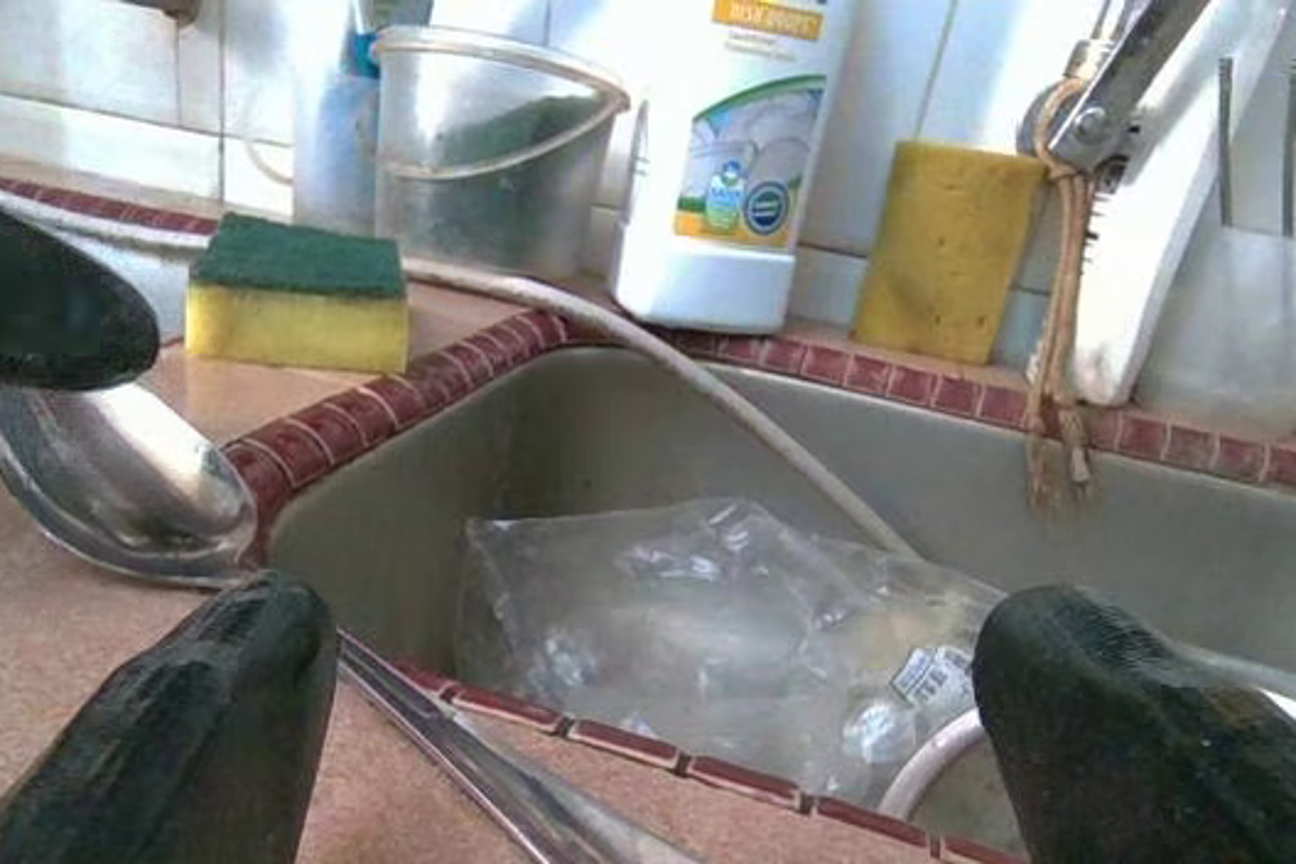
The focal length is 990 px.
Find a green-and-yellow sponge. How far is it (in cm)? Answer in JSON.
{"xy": [303, 295], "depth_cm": 30.1}
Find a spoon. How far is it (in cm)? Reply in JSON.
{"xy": [111, 472], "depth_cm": 17.5}
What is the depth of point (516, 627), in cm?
38.7
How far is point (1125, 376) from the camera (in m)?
0.416
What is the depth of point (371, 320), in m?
0.306
